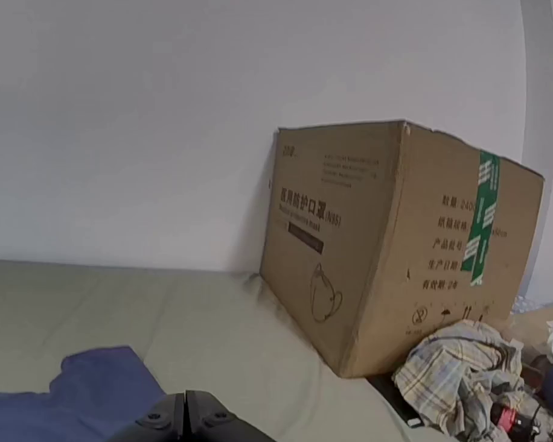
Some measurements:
### The surface at (399, 348) and the surface at (47, 108): which one is nearer to the camera?
The surface at (399, 348)

### Looking at this photo, what's the depth of the surface at (330, 193), in inches?
30.8 inches

### The surface at (462, 130) — depth, in inches?
54.2 inches

### How far does the camera sit from the surface at (92, 298), in inches?
29.7 inches

### Which is nearer to us in this shot, the surface at (176, 169) or the surface at (361, 296)?
The surface at (361, 296)

### How far is the surface at (92, 298) away from the surface at (176, 169), in inches?
18.8 inches

### how far is the surface at (361, 296) from the surface at (330, 193) in real life
Answer in inches.
10.0 inches

